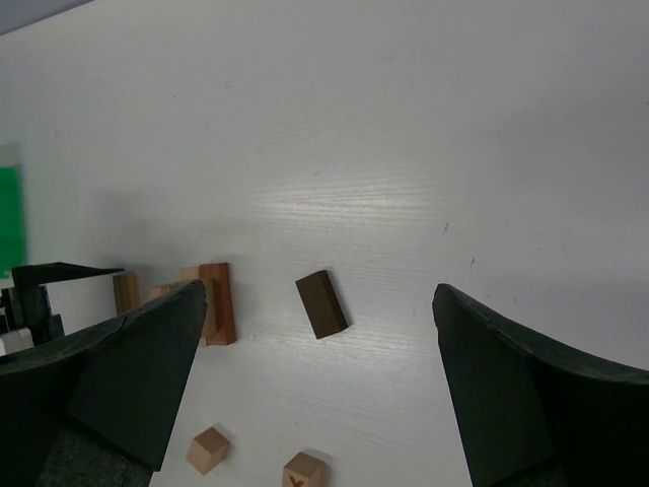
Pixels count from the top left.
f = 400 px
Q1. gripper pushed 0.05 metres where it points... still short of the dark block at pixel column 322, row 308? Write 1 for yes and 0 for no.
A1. 1

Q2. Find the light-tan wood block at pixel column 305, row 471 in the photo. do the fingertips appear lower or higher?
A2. higher

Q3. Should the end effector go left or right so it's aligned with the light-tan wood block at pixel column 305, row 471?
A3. left

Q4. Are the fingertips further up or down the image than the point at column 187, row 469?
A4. up

